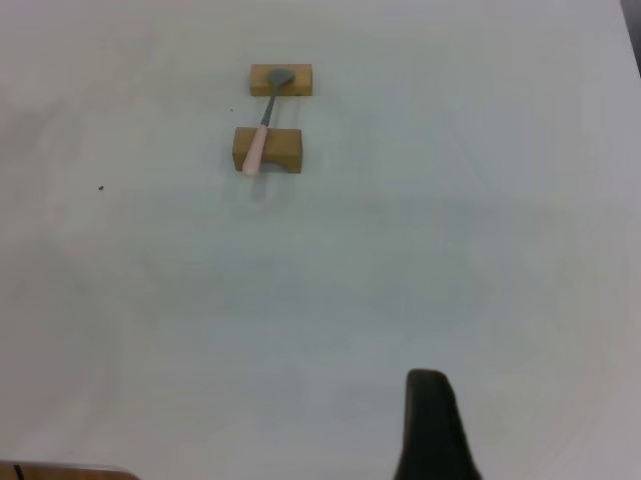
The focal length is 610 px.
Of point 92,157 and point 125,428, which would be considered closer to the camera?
point 125,428

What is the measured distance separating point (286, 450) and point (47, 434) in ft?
0.57

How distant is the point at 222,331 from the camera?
48.8 centimetres

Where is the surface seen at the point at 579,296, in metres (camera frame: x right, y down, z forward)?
(0.217, 0.042, 0.504)

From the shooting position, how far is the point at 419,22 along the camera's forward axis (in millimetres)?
658

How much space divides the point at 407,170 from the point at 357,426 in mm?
239

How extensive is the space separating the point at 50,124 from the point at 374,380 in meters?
0.39

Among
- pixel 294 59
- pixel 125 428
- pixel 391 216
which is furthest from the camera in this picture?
pixel 294 59

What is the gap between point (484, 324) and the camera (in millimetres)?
492

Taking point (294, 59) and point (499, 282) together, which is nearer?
point (499, 282)

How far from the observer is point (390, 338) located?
485 millimetres

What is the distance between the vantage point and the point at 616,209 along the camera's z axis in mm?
545

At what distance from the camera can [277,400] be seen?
0.46 metres

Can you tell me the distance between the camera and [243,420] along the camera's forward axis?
0.45 meters

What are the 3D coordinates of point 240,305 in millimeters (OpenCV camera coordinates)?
(-61, 50, 499)

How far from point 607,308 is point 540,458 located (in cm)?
13.9

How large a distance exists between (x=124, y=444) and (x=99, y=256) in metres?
0.16

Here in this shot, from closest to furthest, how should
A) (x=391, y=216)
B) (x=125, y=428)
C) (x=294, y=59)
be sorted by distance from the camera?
(x=125, y=428) < (x=391, y=216) < (x=294, y=59)

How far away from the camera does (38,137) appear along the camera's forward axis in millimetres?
581

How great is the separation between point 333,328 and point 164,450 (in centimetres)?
15.5

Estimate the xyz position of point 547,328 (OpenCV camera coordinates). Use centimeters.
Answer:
(18.6, 6.7, 49.0)

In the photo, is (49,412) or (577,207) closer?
(49,412)

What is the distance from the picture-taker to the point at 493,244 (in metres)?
0.53
